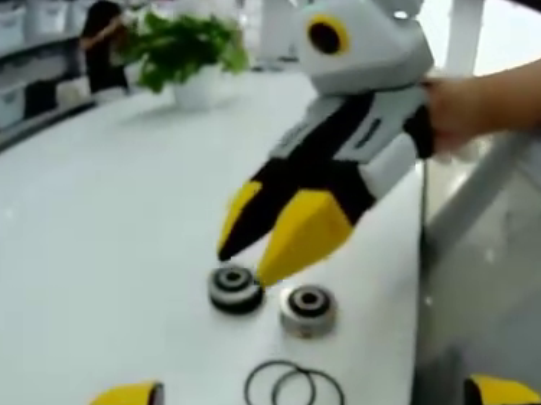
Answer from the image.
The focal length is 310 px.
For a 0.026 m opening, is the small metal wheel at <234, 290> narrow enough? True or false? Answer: False
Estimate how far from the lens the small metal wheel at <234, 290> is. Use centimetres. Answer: About 21.7 cm from the camera.
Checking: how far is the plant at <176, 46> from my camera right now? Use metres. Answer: 0.613 m from the camera.
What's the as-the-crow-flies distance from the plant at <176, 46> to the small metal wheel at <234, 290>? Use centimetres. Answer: It comes to 71.7 cm.
